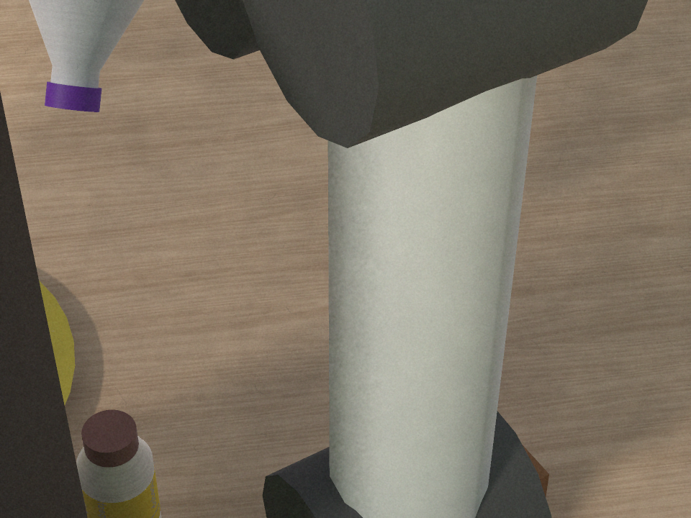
depth at the spot at [173, 357]:
990 mm
the bottle at [116, 469] camera range:
832 mm
the spot at [523, 240] depth estimate:
1067 mm
the spot at [589, 201] depth:
1096 mm
depth reading for the spot at [380, 513]:
677 mm
point-to-point distance the bottle at [116, 469]–the spot at [386, 383]:
270 mm
distance the spot at [380, 513] to the spot at [589, 201]:
475 mm
